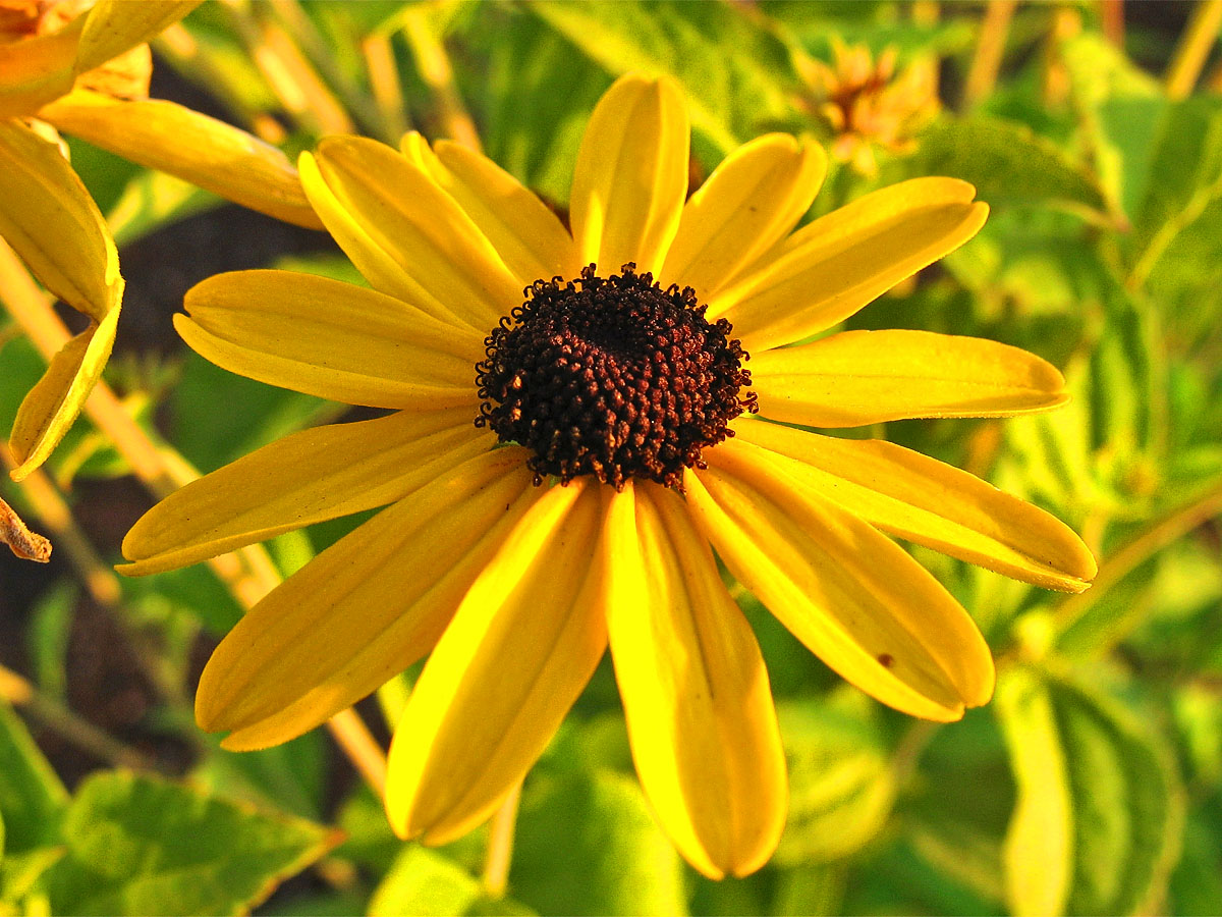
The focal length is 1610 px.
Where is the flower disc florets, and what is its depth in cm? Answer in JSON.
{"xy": [612, 378], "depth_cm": 11.8}
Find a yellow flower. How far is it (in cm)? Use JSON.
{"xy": [575, 428], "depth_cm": 11.6}
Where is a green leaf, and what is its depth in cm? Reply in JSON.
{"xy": [1004, 164], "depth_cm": 14.6}
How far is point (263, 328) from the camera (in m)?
0.119
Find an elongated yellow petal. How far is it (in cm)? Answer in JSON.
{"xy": [692, 689], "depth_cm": 10.8}
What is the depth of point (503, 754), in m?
0.105
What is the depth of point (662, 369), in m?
0.118
